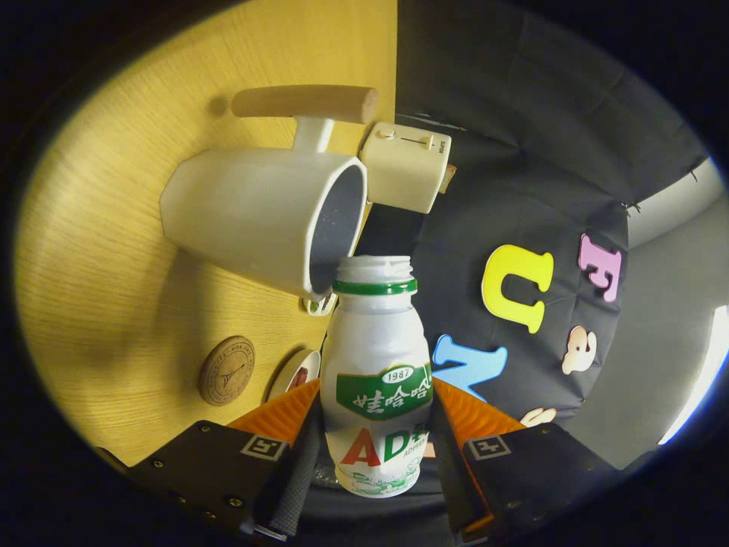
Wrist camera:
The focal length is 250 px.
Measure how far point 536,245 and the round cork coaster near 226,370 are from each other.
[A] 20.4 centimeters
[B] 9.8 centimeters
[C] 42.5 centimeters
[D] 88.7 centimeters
[D]
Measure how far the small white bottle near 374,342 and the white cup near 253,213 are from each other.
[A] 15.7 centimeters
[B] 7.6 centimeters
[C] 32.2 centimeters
[B]
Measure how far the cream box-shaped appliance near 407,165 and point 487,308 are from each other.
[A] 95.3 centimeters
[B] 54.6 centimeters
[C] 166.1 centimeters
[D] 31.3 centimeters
[B]
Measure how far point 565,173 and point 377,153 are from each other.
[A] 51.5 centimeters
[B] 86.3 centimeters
[B]
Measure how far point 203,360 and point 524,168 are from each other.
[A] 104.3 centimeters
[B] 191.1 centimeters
[A]
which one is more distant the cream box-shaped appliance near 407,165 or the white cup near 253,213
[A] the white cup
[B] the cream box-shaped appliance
[B]
